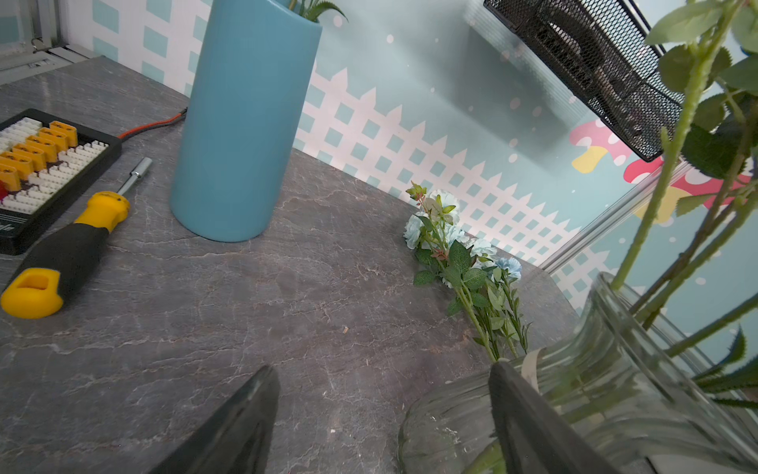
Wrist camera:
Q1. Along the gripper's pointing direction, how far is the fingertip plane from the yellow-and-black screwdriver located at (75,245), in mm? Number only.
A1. 100

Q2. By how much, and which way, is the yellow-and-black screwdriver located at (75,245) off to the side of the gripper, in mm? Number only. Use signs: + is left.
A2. 217

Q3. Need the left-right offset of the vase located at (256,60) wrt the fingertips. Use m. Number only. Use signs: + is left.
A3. 0.090

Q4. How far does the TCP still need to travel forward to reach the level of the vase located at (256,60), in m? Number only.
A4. 0.157

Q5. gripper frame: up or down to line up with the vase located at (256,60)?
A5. up

